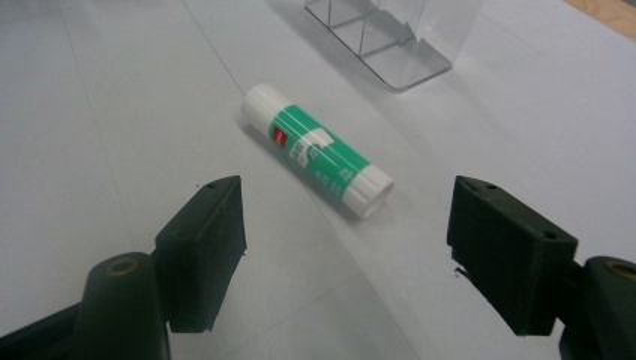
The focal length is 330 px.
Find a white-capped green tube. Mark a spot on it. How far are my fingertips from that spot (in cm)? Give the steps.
Where the fingertips would meet: pixel (343, 198), depth ~ 11.2 cm
White-capped green tube: pixel (359, 183), depth ~ 15.8 cm
Ahead = object depth - fingertip depth = 15.8 - 11.2 = 4.6 cm
Right of the fingertips ~ 1.1 cm
Down from the fingertips ~ -0.5 cm
Total distance = sqrt(ahead**2 + right**2 + down**2) = sqrt(4.6**2 + 1.1**2 + (-0.5)**2) = 4.8 cm
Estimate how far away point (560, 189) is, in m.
0.187
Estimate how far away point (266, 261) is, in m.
0.160
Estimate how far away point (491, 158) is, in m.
0.197
